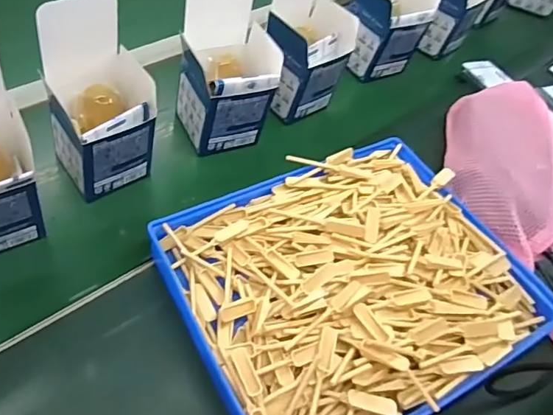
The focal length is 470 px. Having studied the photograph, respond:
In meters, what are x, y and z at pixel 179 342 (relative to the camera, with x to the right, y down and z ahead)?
(-0.088, 0.119, 0.416)

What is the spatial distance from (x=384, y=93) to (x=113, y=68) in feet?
1.405

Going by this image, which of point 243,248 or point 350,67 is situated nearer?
point 243,248

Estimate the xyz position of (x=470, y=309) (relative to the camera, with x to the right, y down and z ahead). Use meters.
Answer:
(0.161, 0.086, 0.463)

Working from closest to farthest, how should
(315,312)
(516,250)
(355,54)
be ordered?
(315,312) < (516,250) < (355,54)

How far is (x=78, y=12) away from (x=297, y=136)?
40.7cm

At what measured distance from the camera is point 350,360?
1.336 ft

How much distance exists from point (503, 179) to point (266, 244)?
0.259 metres

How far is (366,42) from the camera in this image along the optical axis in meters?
0.685

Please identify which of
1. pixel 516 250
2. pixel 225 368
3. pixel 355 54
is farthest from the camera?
pixel 355 54

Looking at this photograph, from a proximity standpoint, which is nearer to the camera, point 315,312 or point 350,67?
point 315,312

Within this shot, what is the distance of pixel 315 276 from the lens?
434mm

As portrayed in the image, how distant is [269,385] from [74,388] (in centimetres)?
15.7

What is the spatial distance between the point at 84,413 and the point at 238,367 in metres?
0.126

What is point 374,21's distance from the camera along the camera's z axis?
0.661 meters

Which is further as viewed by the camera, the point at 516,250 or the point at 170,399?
the point at 516,250

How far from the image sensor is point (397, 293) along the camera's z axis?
441mm

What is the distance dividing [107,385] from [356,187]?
302mm

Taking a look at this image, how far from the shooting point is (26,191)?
1.210 ft

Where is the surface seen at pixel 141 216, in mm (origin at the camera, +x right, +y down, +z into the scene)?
(-145, 10, 484)

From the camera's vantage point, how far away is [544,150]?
0.595m

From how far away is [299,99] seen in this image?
0.584 m

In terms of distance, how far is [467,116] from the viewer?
64.5 centimetres
